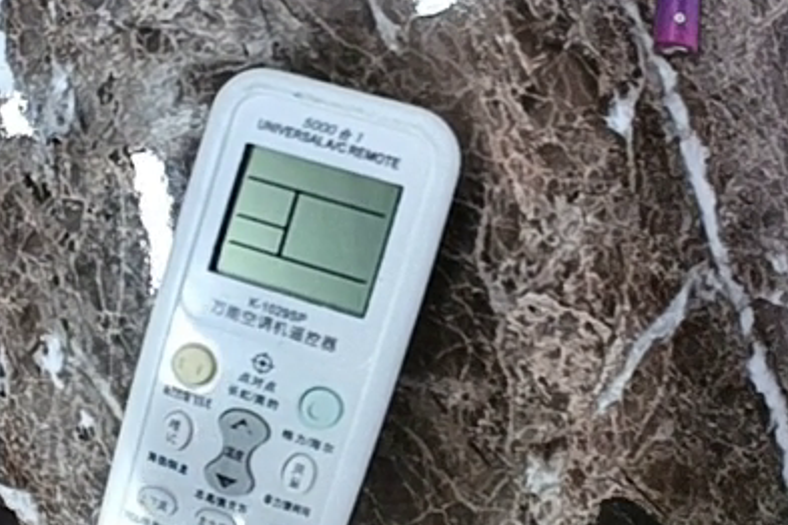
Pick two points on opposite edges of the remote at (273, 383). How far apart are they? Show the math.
Real span: about 4.8 cm
Edges: (144, 344), (383, 417)
Span in pixels = sqrt((383 - 144)^2 + (417 - 344)^2) = 250 px
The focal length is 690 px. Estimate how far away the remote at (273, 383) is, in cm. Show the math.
Distance from the camera = focal length * real span / span in pixels = 690 * 4.8 / 250 = 13.2 cm
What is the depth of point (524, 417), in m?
0.14
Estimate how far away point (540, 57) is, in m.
0.14
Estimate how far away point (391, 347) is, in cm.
12.4
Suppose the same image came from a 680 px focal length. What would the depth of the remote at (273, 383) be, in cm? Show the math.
Distance from the camera = focal length * real span / span in pixels = 680 * 4.8 / 250 = 13.1 cm
